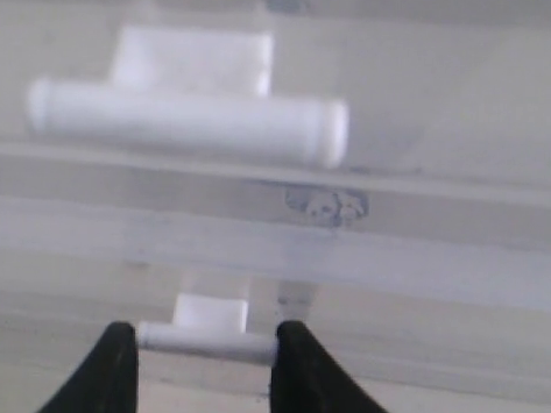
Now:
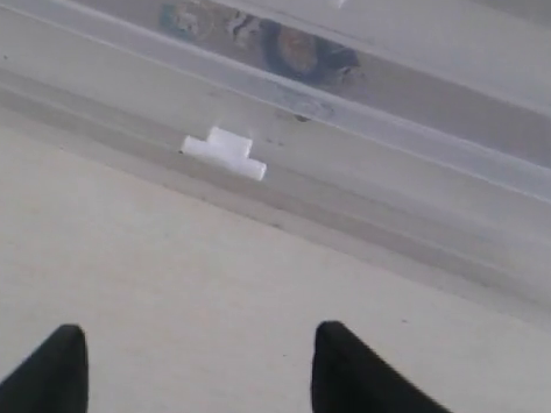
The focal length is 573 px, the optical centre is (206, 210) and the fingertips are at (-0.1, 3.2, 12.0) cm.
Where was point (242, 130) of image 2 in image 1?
[227, 292]
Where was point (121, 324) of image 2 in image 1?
out of view
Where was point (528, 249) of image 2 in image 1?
out of view
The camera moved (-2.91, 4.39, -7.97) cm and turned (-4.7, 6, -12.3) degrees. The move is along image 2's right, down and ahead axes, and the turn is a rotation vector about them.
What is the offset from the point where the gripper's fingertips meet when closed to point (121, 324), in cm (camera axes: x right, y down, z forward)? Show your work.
Same point in image 1: out of view, so can't triangulate
Depth by eye ≈ 20.5 cm
Right of the camera = (x - centre x) · depth / focal length = (121 - 206) · 20.5 / 573 = -3.0 cm
Down from the camera = (y - centre y) · depth / focal length = (324 - 210) · 20.5 / 573 = 4.1 cm
Offset = (right, down, depth) - fingertips = (-3.0, 4.1, 20.5) - (-0.1, 3.2, 12.0) = (-2.9, 0.9, 8.5) cm
Is that point where the fingertips would close? no
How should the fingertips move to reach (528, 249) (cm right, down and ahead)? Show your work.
Same point in image 1: out of view, so can't triangulate
Depth by eye ≈ 23.0 cm
Right of the camera = (x - centre x) · depth / focal length = (528 - 206) · 23.0 / 573 = 12.9 cm
Down from the camera = (y - centre y) · depth / focal length = (249 - 210) · 23.0 / 573 = 1.6 cm
Offset = (right, down, depth) - fingertips = (12.9, 1.6, 23.0) - (-0.1, 3.2, 12.0) = (13.0, -1.6, 11.0) cm
Is that point where the fingertips would close? no
